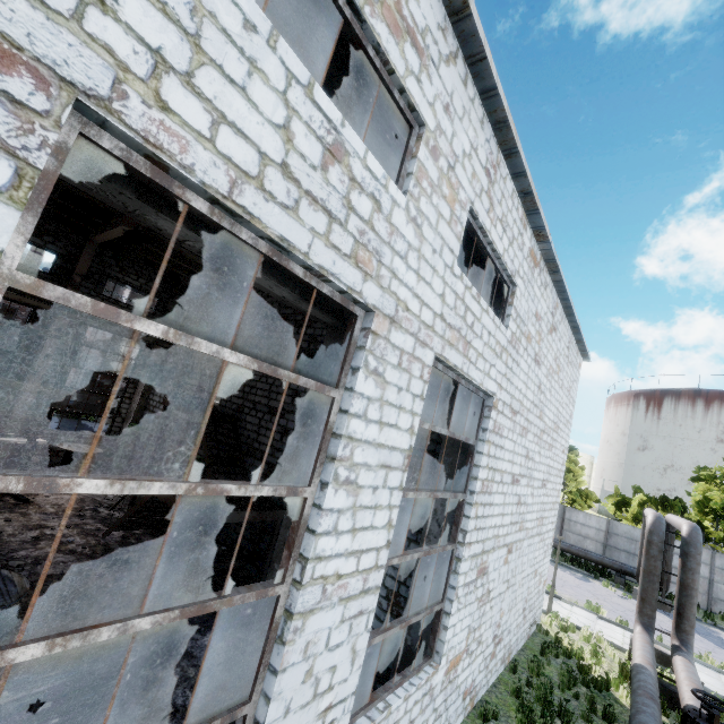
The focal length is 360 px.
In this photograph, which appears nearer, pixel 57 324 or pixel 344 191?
pixel 344 191

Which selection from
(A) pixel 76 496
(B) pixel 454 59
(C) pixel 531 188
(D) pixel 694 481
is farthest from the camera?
(D) pixel 694 481

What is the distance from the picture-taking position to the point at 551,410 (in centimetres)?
1209

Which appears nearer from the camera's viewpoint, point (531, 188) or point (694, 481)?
point (531, 188)

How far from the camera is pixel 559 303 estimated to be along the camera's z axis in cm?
1146

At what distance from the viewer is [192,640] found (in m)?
7.67

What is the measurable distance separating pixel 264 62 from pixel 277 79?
14 cm

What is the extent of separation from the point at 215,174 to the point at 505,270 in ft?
21.0

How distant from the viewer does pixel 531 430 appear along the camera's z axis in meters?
10.2

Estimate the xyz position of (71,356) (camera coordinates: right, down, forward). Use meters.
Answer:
(-14.03, -0.25, 17.50)

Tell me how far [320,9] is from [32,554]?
13.1 metres

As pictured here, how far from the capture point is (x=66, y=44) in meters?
1.89

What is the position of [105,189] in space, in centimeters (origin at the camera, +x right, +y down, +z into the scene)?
(-204, -137, 288)

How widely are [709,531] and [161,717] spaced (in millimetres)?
36163

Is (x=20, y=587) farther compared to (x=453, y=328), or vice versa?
(x=20, y=587)

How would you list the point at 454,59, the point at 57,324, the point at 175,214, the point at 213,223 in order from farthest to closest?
the point at 57,324 → the point at 454,59 → the point at 175,214 → the point at 213,223

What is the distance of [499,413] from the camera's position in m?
7.93

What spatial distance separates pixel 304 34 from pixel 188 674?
10889 mm

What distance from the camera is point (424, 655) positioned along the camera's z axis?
6754mm

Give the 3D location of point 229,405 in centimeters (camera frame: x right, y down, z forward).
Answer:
(-527, 173, 1436)

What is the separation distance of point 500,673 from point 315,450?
11.0 metres

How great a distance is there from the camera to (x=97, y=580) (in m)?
8.82

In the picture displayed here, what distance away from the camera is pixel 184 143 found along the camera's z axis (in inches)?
93.8
